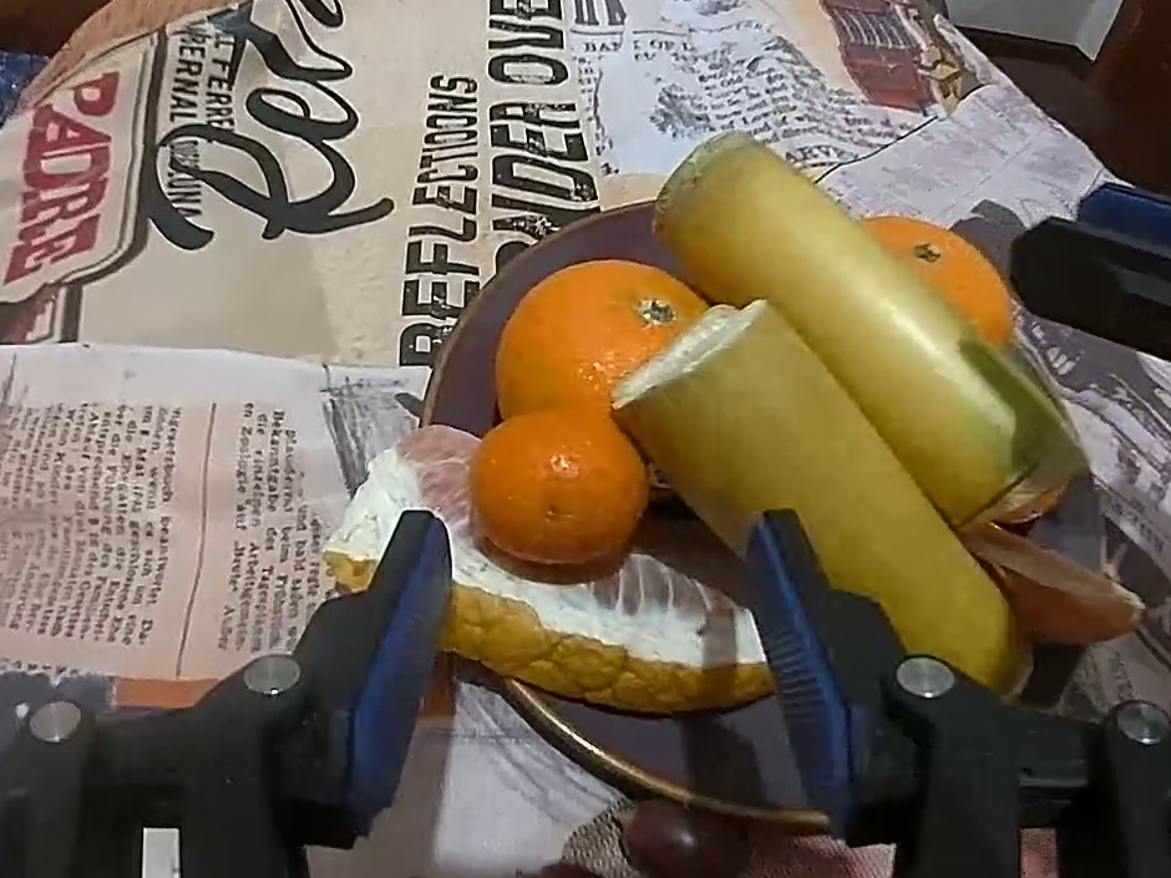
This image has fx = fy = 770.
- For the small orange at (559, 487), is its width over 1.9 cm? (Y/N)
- Y
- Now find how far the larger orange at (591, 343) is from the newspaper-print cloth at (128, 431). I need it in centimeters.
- 12.1 cm or so.
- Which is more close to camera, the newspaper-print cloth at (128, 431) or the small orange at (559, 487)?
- It looks like the small orange is nearer.
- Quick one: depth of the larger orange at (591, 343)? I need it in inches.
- Roughly 6.5 in from the viewpoint.
